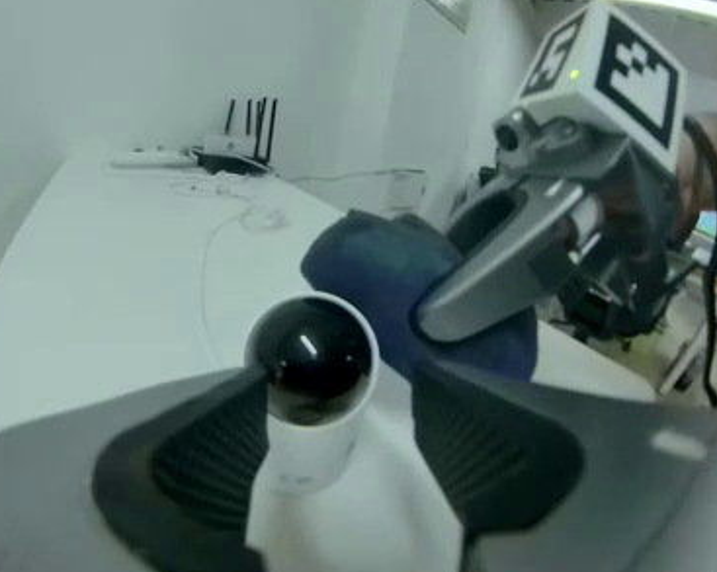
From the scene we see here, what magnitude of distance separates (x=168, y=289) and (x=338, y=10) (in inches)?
47.89

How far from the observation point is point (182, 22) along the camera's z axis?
0.530 meters

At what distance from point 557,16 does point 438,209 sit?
9.039 feet

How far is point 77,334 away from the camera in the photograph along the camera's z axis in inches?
7.58

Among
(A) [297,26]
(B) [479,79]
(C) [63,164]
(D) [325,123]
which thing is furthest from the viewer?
(B) [479,79]

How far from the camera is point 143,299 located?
0.255 metres

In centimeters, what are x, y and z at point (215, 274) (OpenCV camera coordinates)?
(-17.0, -0.9, 32.7)

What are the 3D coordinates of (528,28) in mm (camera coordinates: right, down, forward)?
(1755, -2365, 1952)

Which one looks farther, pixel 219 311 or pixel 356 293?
pixel 219 311

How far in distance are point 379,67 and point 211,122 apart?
691 millimetres

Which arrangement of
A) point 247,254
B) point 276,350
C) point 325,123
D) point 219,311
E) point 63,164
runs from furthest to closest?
point 325,123 → point 63,164 → point 247,254 → point 219,311 → point 276,350

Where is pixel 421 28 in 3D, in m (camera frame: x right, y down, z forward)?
(0.287, -1.023, 0.891)

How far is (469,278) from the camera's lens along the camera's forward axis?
124 mm

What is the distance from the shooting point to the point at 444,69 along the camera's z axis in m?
1.110

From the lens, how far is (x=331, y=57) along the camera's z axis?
0.929 meters

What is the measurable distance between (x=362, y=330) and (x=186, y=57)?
38.61 inches

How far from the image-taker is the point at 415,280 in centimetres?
13.8

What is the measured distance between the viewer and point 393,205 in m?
1.336

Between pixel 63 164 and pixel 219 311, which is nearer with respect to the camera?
pixel 219 311

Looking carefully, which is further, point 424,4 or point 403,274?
point 424,4

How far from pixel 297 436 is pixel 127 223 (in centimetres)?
43.5

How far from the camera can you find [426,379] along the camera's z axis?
0.376ft

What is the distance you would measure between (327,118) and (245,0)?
0.566 meters
